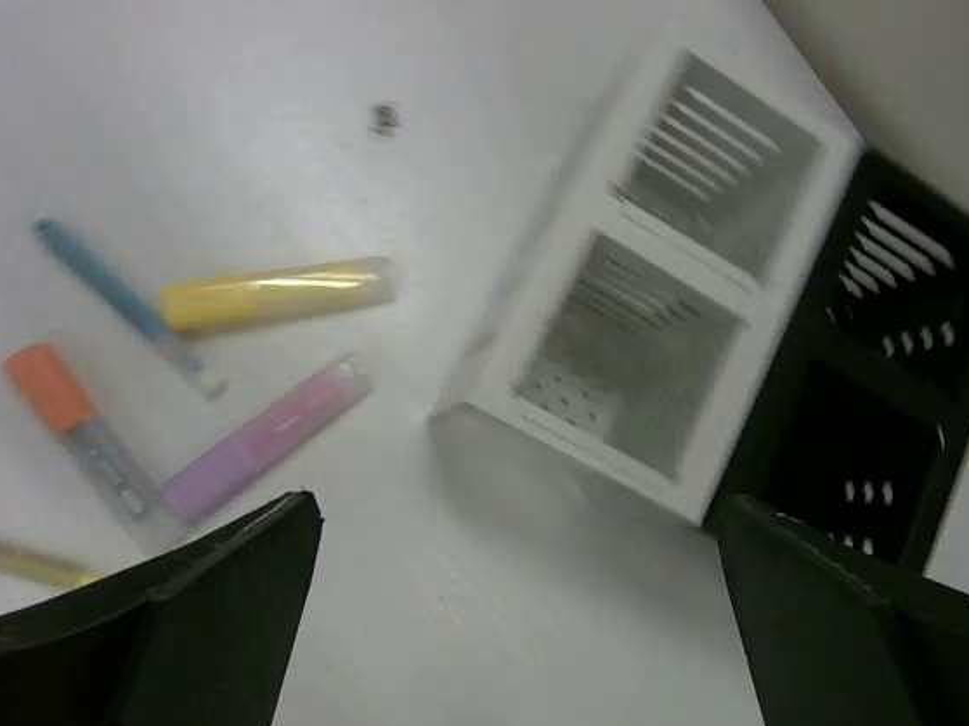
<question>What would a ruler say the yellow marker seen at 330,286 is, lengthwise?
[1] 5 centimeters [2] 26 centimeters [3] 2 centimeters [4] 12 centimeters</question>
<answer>[4]</answer>
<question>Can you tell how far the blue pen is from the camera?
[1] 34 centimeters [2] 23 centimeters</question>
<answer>[1]</answer>
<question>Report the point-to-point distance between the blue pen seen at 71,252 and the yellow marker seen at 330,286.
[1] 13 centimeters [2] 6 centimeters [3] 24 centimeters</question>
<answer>[1]</answer>
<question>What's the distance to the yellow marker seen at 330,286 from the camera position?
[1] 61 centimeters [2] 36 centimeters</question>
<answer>[2]</answer>
